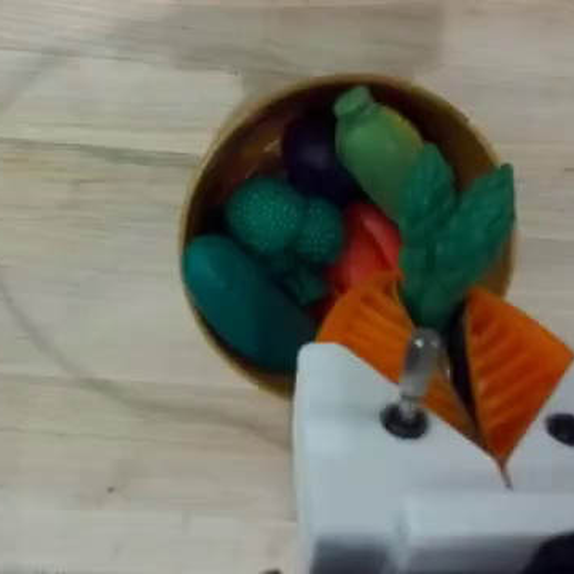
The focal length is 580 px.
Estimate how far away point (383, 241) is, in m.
0.28
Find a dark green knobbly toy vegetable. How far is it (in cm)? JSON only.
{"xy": [286, 225], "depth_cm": 25.2}
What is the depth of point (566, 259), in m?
0.35
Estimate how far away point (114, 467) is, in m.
0.36
